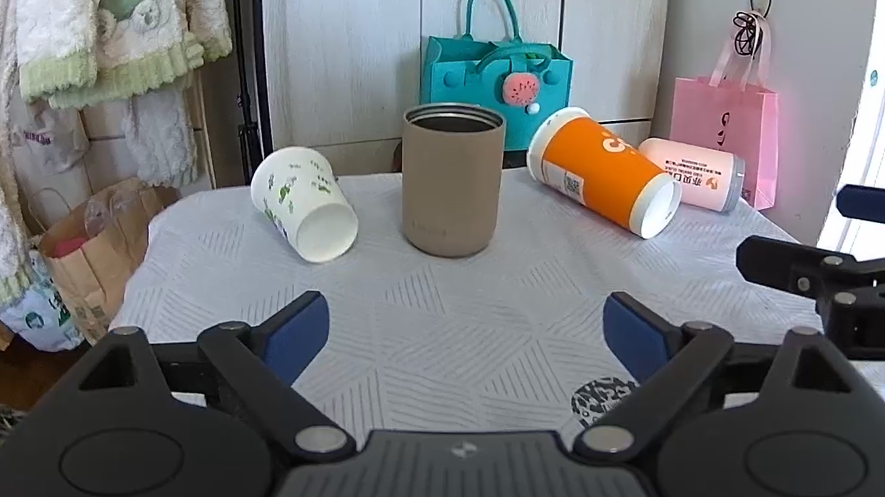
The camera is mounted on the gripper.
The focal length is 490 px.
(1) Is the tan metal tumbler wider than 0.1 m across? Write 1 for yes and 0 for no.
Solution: 0
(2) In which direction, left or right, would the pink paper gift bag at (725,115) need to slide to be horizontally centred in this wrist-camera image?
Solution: left
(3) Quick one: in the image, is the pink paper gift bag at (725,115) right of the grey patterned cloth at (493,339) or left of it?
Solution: right
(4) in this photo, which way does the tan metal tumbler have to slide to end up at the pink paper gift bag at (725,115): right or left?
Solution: right
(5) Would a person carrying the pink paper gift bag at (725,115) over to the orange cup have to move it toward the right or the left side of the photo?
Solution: left
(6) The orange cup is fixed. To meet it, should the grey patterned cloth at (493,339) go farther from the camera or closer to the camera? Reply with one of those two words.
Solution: farther
